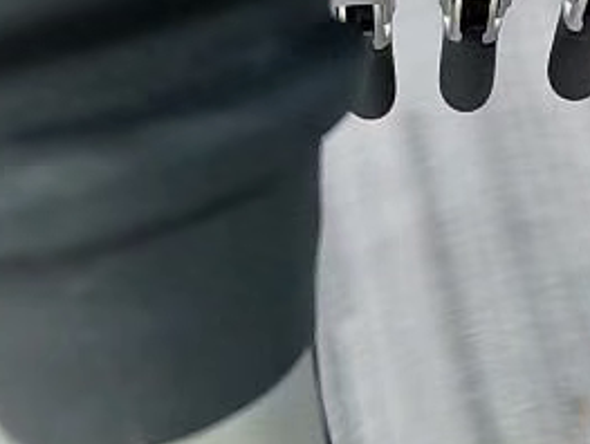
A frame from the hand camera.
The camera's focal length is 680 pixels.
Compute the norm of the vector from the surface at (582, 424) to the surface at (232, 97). Approx. 57.2 cm
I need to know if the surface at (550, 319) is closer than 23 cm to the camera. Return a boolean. False
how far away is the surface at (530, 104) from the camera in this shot Approx. 59.2 cm
